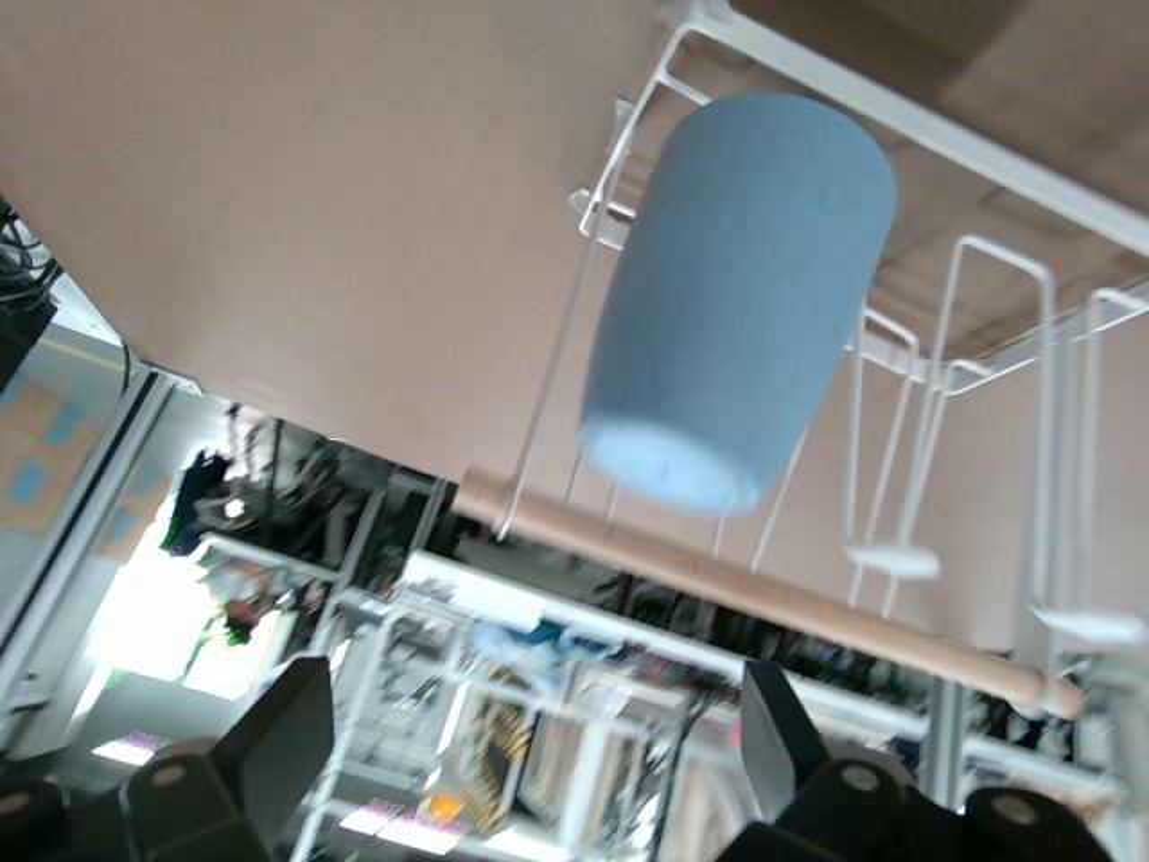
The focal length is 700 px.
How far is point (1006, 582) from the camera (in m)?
0.695
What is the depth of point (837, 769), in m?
0.108
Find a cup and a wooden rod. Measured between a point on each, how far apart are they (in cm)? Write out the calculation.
Cup: pixel (735, 306), depth ≈ 17.4 cm
Wooden rod: pixel (753, 584), depth ≈ 24.1 cm
Difference across the image ≈ 8.6 cm
Depth difference = 24.1 - 17.4 = 6.7 cm
Straight-line distance = √(difference across the image² + depth difference²) = √(8.6² + 6.7²) = 10.9 cm
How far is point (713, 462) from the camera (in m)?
0.168
